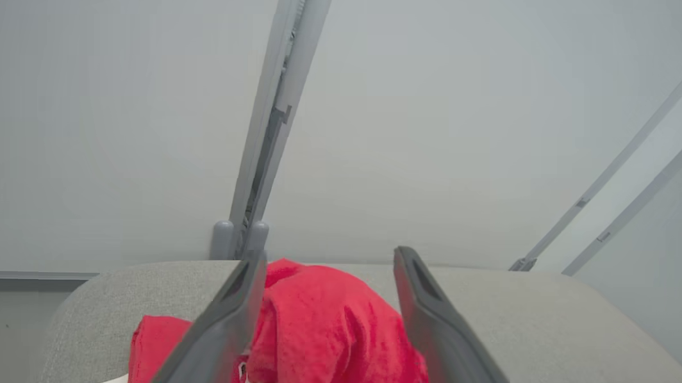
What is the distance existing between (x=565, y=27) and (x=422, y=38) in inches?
10.61

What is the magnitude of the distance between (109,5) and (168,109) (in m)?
0.134

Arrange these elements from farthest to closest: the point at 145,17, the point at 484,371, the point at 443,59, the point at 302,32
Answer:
the point at 443,59 → the point at 302,32 → the point at 145,17 → the point at 484,371

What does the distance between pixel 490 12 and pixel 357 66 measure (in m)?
0.222

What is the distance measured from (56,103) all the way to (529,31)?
72.5 centimetres

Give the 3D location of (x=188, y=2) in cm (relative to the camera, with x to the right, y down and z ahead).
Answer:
(-18.9, -23.3, 40.3)

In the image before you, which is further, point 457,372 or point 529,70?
point 529,70

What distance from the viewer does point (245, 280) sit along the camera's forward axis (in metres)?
0.085

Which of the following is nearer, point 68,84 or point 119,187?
point 68,84

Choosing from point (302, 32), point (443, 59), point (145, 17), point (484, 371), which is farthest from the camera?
point (443, 59)

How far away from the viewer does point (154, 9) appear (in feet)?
1.300

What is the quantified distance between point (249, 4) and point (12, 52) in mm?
294

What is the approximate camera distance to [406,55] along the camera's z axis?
52.3cm

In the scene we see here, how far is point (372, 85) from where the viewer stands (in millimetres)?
536

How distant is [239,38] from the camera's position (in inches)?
17.48

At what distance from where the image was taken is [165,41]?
418 millimetres

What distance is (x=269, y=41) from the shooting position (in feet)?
1.497

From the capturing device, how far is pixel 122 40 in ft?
1.315

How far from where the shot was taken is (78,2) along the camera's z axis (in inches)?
14.48

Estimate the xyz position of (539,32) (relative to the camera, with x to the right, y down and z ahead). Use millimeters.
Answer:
(333, -265, 568)

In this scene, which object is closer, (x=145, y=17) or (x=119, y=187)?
(x=145, y=17)

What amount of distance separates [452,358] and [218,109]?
49.5cm

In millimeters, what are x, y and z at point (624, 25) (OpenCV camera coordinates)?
(510, -299, 602)
